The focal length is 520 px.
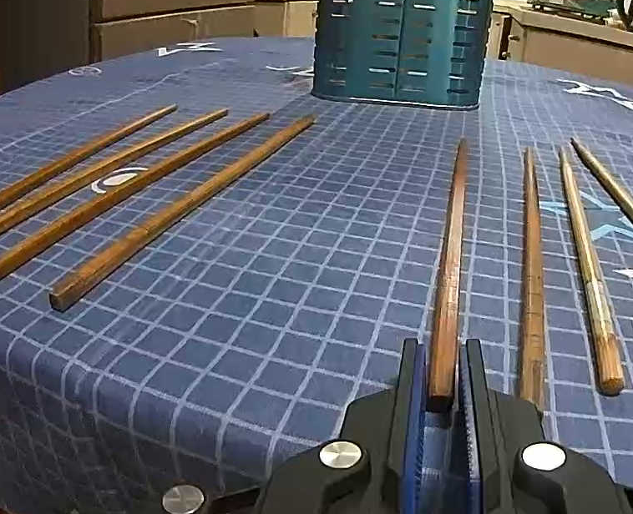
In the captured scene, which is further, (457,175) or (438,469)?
(457,175)

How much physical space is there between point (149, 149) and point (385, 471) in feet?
0.870

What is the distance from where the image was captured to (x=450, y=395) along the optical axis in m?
0.123

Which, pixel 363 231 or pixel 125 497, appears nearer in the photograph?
pixel 125 497

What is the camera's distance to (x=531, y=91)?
51.7cm

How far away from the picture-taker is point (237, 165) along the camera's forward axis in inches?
10.31

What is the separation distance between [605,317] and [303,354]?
95 millimetres

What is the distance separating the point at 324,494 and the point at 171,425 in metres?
0.064

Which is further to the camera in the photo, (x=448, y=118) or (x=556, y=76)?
(x=556, y=76)

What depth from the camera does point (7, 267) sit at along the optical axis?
17.6cm

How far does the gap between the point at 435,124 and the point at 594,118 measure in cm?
18.0

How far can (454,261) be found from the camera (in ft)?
0.597

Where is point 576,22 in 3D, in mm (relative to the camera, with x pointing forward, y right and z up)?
(1341, 788, 744)

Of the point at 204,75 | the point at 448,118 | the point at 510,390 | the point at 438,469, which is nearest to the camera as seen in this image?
the point at 438,469

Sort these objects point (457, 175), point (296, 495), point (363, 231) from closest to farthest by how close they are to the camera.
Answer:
point (296, 495)
point (363, 231)
point (457, 175)

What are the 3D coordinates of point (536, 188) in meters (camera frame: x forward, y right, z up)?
(0.250, 0.114, 0.035)

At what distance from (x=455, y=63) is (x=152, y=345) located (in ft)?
1.141

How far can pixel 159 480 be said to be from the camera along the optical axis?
0.425ft

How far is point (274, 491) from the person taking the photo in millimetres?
70

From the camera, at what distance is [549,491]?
0.213 feet

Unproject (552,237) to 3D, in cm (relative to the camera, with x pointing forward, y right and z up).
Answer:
(20.7, 10.2, 0.8)

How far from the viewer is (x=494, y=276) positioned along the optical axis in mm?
179

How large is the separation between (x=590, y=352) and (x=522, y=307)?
0.029 meters
